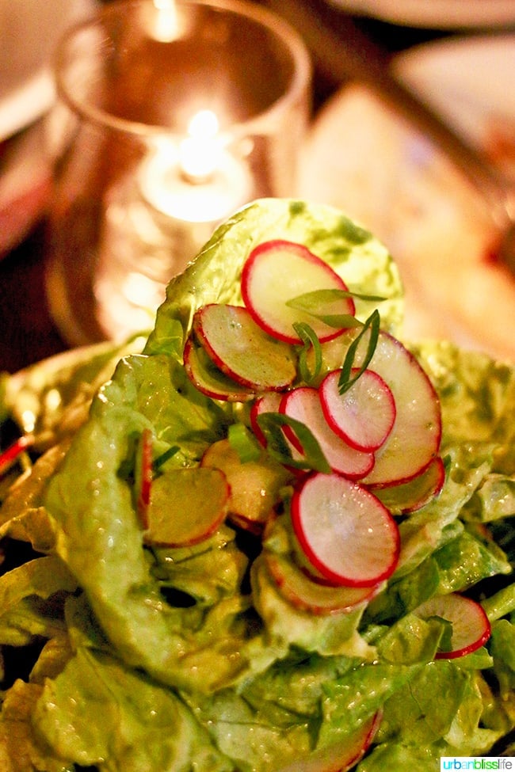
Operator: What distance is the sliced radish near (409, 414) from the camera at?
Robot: 30.1 centimeters.
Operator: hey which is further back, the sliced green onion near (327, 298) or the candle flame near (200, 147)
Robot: The candle flame.
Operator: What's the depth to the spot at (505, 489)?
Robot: 30.7 centimeters.
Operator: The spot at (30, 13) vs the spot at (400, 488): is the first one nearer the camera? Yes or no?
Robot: No.
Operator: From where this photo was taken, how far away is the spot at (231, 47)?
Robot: 46.6 centimeters.
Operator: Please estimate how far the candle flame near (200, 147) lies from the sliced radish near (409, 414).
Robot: 13.8 centimeters.
